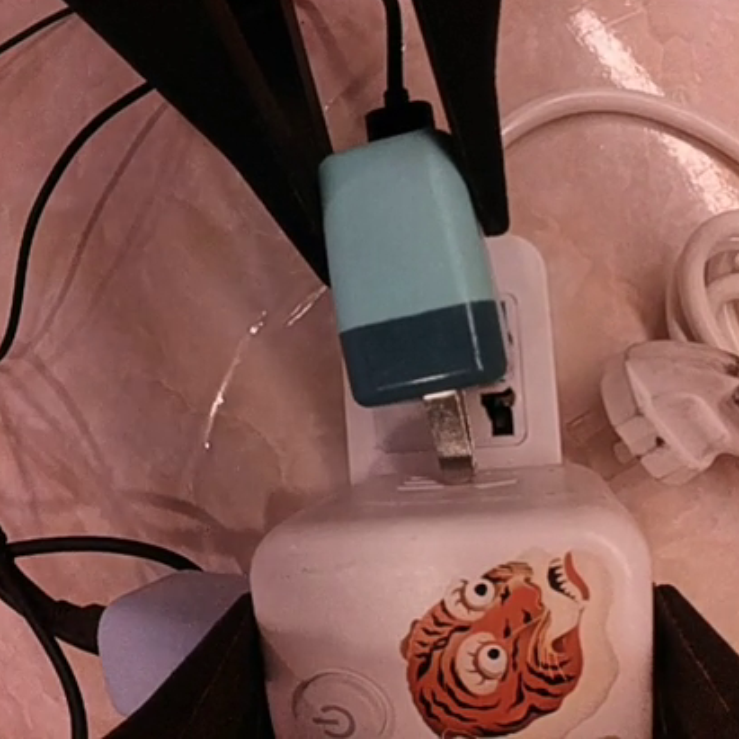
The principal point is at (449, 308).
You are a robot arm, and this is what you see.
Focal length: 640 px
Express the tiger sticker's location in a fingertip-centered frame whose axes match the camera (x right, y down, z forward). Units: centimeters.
0.7, -0.5, -2.0

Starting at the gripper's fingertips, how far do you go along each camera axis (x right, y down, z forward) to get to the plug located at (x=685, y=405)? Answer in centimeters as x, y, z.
5.0, -3.0, 3.6

